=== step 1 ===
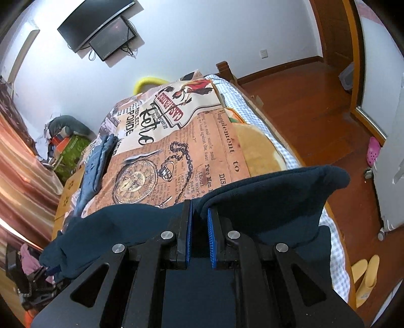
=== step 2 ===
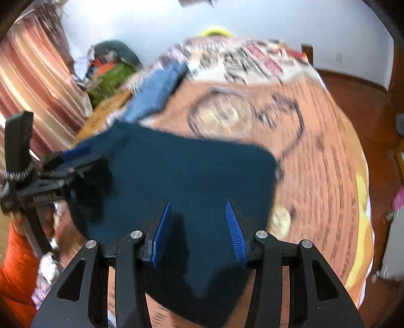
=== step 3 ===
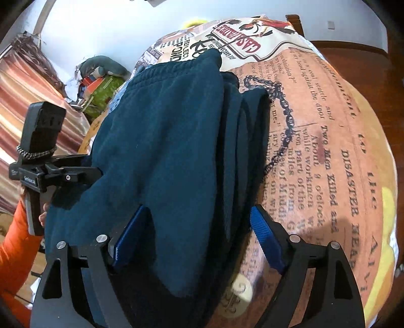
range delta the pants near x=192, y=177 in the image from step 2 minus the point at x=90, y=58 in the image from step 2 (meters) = -0.957
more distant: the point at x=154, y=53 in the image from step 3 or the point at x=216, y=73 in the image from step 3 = point at x=154, y=53 in the image from step 3
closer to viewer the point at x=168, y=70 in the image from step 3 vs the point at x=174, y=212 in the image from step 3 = point at x=174, y=212 in the image from step 3
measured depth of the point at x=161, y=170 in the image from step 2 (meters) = 0.195
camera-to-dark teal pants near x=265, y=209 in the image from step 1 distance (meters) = 0.121
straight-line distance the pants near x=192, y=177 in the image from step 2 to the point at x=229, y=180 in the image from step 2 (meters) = 0.043
